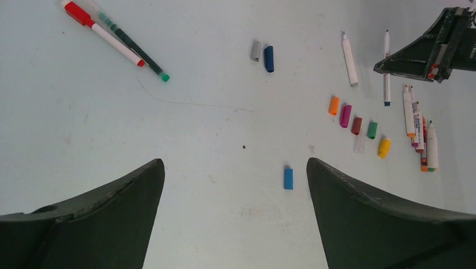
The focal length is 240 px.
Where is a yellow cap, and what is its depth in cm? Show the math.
Pixel: (384, 148)
Endpoints: (381, 157), (387, 138)
Span in the image = √((387 - 381)² + (157 - 138)²) = 20 px
Physical span ≈ 3.7 cm
Depth = focal length · physical span / span in the image = 240 · 3.7 / 20 = 44.4 cm
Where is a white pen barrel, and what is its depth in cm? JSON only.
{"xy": [113, 41], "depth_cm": 29.5}
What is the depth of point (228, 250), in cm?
30.7
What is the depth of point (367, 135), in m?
0.436
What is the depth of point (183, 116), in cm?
31.8
